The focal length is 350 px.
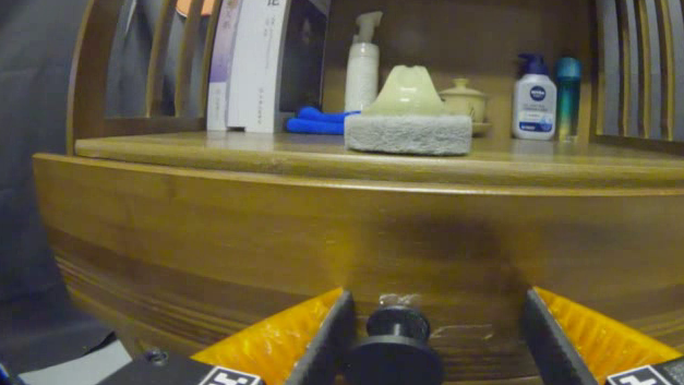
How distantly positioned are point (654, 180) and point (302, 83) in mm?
419

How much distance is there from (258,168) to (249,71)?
0.269 metres

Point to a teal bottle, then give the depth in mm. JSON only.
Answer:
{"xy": [567, 97], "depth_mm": 419}

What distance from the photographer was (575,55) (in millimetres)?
411

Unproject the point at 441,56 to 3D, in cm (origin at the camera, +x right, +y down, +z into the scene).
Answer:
(13.9, -23.3, 47.1)

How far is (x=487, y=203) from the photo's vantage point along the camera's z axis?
13.2cm

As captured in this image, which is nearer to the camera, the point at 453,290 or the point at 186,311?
the point at 453,290

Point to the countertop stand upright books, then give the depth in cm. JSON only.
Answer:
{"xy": [273, 39], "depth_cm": 36.0}

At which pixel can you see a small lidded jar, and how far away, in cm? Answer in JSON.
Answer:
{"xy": [464, 97], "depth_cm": 40.2}

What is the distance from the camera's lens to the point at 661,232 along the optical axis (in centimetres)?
11.5

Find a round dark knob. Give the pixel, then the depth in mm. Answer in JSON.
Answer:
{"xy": [394, 356], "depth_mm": 109}

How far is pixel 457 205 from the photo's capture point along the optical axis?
135 millimetres

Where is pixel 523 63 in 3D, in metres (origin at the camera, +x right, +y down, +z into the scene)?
(0.262, -0.222, 0.440)

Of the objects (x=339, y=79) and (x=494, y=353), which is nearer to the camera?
(x=494, y=353)

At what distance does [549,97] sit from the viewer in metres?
0.410

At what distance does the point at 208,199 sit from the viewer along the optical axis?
0.535 ft

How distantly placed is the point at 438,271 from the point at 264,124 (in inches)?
11.86

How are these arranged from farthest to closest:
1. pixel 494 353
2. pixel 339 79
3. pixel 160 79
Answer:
pixel 339 79, pixel 160 79, pixel 494 353

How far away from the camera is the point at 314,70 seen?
0.484m

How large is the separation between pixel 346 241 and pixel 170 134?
0.271m

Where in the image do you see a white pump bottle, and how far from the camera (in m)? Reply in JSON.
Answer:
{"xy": [362, 67], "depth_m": 0.454}

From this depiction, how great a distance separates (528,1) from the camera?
409mm

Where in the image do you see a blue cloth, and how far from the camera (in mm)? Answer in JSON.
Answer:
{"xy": [316, 121], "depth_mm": 385}
